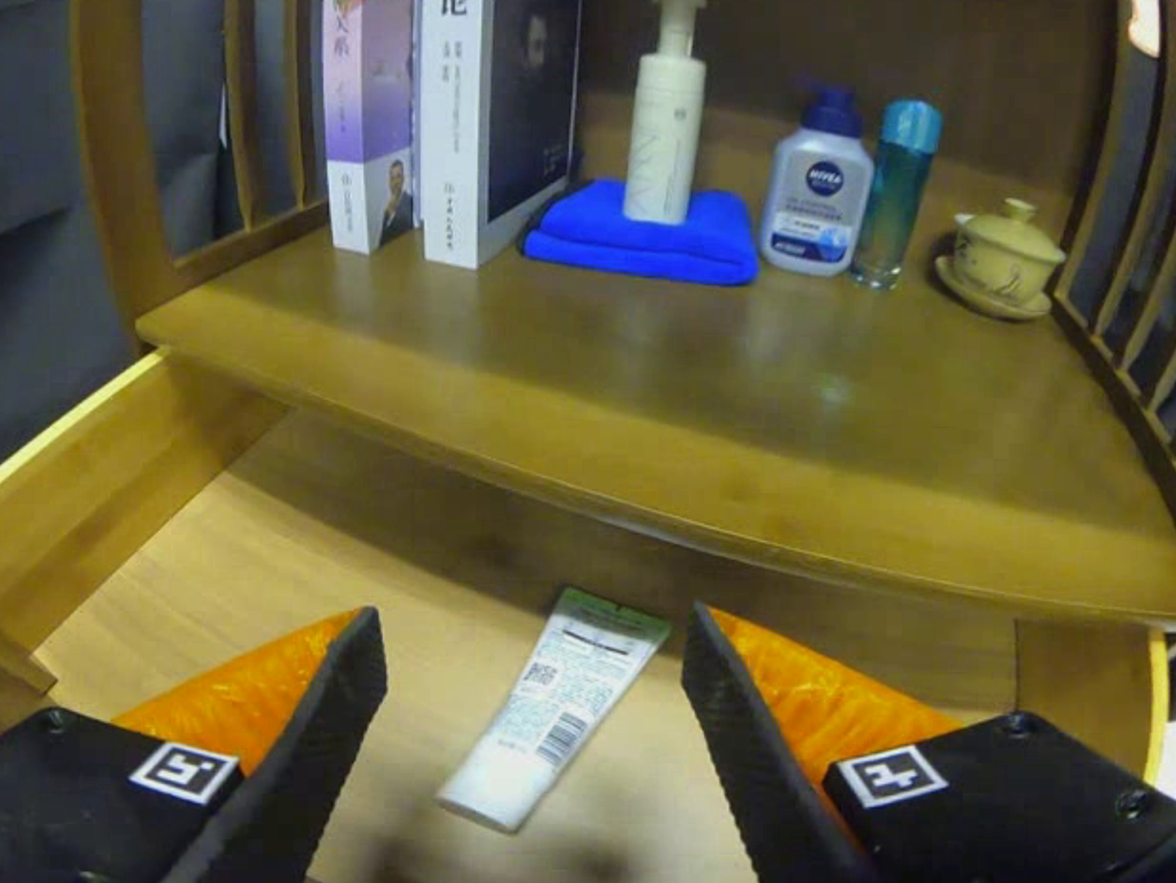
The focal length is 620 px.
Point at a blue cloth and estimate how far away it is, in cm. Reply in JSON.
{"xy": [701, 250], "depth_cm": 33.7}
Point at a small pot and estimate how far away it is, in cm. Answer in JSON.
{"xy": [1005, 259], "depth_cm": 31.0}
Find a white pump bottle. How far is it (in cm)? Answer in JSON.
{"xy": [666, 101], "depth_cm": 34.2}
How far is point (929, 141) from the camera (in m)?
0.295
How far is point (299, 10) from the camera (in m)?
0.294
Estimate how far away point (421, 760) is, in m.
0.209
